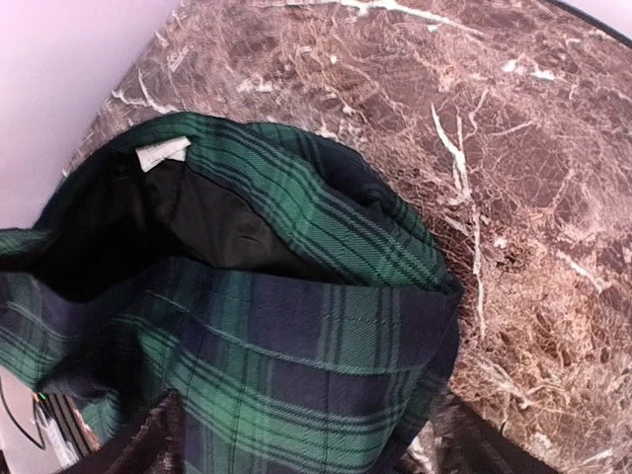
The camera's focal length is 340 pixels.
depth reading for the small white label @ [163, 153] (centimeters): 20.7
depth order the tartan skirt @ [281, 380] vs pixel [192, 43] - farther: pixel [192, 43]
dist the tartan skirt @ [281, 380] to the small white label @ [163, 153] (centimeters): 16.0
